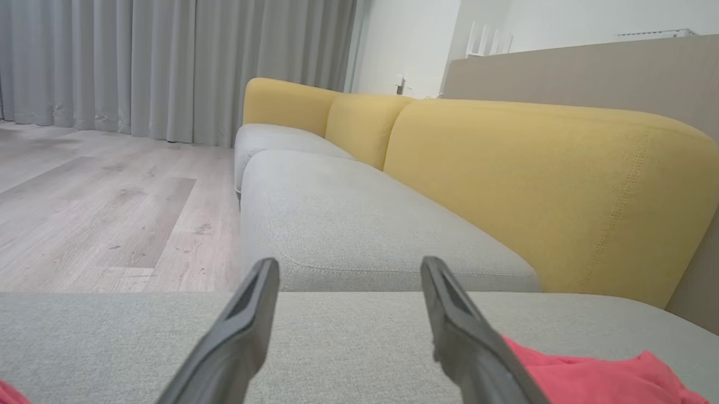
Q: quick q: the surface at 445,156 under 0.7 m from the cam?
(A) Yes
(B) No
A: (B) No
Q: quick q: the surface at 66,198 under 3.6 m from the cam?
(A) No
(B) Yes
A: (B) Yes
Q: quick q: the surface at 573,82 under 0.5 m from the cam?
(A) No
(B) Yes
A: (A) No
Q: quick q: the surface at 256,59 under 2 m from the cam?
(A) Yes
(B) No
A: (B) No
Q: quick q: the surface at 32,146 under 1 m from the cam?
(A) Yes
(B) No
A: (B) No
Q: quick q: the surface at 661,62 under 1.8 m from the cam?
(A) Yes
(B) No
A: (A) Yes
